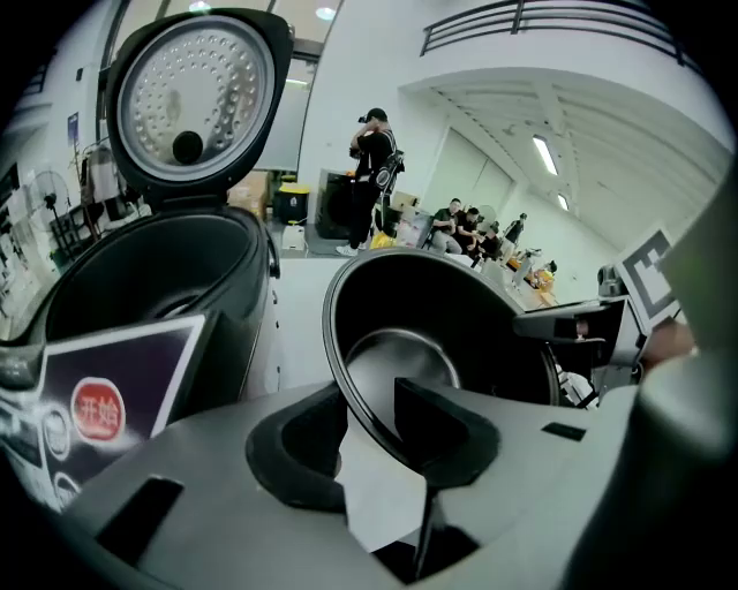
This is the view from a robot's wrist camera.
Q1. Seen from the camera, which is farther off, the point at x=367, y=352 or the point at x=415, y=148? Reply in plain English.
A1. The point at x=415, y=148 is the more distant one.

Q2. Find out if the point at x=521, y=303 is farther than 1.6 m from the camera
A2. Yes.

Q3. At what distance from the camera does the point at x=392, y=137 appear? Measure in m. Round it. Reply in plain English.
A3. Maybe 1.3 m.

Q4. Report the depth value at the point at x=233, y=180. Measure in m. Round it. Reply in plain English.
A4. It's roughly 0.2 m from the lens.

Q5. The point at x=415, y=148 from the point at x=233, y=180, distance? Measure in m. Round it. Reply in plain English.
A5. Roughly 3.4 m.

